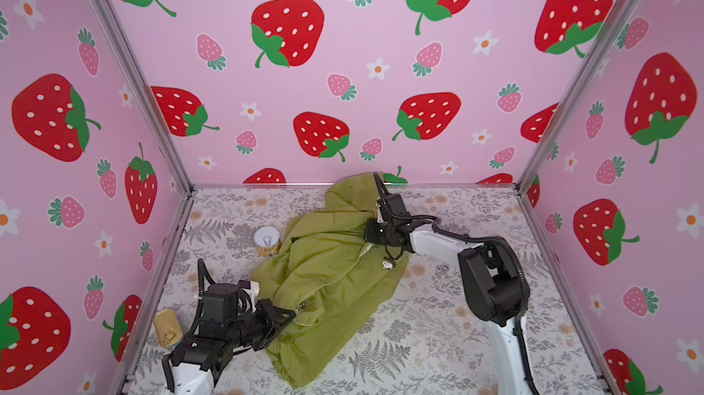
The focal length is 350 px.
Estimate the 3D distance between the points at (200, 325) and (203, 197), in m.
0.672
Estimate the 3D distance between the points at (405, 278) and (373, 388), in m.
0.314
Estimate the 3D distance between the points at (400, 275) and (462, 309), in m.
0.186
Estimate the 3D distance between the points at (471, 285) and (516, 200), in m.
0.732
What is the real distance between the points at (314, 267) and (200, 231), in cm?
42.1
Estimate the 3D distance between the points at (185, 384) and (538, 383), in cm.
77.3
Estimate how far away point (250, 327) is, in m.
0.697
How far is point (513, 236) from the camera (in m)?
1.109
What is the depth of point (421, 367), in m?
0.855
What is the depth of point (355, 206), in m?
1.133
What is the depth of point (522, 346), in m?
0.616
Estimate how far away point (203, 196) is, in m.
1.217
